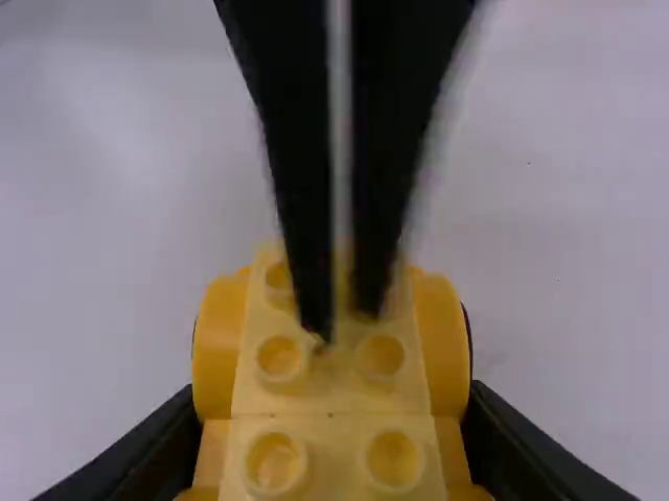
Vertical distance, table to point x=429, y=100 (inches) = 3.2
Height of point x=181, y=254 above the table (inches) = 0.0
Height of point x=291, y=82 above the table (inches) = 3.3
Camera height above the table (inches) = 4.2
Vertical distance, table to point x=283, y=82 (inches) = 3.3
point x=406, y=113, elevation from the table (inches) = 3.1
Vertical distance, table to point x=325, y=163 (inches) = 3.0
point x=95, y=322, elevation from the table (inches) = 0.0
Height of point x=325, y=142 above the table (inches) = 3.1
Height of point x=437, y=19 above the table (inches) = 3.5
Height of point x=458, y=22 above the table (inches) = 3.5
